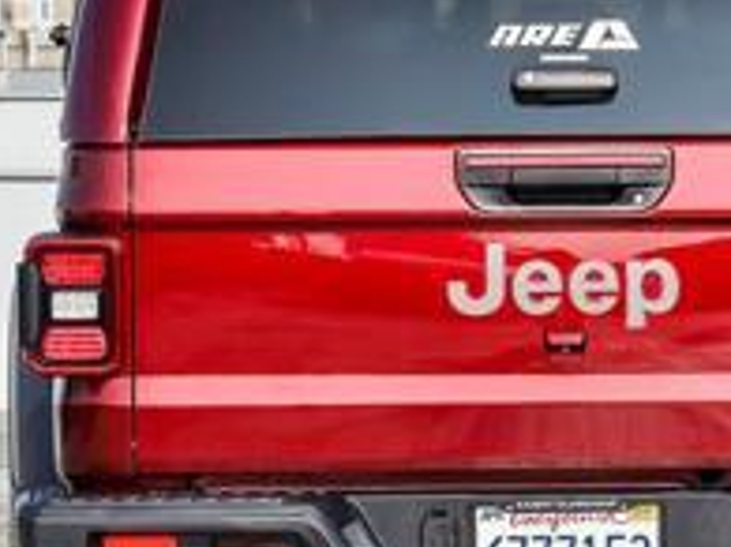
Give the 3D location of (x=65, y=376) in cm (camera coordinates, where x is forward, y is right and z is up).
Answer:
(761, -56, -19)

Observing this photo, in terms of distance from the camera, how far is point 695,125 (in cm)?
755

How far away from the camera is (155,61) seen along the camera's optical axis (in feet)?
25.1

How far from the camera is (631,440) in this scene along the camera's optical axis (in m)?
7.53

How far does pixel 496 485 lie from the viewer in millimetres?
7588

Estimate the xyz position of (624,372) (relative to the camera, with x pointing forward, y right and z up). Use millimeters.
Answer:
(7519, 480, -185)

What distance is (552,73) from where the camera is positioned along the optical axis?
760 centimetres

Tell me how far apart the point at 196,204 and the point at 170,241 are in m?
0.09

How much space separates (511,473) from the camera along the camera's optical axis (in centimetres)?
755

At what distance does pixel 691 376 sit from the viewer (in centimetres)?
751

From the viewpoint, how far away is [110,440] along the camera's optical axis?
7.61 m

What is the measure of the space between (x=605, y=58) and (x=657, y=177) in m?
0.26

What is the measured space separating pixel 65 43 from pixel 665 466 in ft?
5.67

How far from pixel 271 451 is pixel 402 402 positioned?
0.26 meters

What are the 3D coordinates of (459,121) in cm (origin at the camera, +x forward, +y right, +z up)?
(758, 18, 28)

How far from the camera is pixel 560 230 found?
7.52 metres

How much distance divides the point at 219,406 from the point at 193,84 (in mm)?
607

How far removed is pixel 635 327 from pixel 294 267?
642 mm
